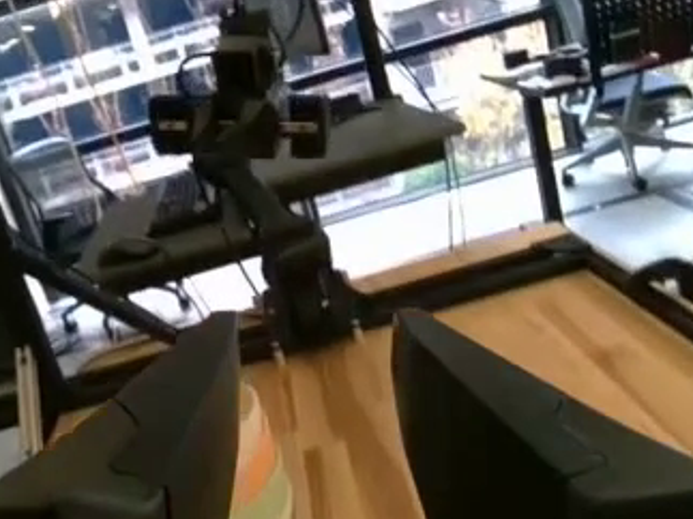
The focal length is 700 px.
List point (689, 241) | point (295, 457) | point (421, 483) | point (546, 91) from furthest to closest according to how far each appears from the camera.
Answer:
point (689, 241) > point (546, 91) > point (295, 457) > point (421, 483)

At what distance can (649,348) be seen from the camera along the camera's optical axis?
0.76 metres

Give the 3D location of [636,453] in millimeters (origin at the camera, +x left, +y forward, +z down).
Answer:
(-26, 68, 18)

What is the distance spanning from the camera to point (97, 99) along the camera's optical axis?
3.68 m

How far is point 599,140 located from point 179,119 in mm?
3488

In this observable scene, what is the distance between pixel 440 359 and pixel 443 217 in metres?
3.59

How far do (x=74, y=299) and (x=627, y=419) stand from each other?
0.65 meters

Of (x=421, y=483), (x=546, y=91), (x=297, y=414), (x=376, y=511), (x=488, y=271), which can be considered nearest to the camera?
(x=421, y=483)

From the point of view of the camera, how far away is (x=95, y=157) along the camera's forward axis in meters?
3.76

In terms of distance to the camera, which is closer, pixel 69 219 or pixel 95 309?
pixel 95 309

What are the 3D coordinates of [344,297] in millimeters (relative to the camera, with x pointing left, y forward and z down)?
(6, 944, 49)

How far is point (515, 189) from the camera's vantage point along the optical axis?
3.78 metres

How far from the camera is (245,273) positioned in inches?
51.78

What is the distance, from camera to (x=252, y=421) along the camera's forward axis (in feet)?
1.43

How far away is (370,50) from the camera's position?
5.519ft

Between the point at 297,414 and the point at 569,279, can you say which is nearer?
the point at 297,414

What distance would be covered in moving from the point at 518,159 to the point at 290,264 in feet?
10.53

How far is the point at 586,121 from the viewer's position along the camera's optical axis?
3.80m

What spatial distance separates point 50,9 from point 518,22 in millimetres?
2579

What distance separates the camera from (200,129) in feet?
2.37

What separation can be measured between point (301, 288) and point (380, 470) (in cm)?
31.5

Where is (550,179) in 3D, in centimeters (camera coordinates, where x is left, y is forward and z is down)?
(-84.0, 303.2, -34.2)

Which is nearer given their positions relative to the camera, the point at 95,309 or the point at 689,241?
the point at 95,309
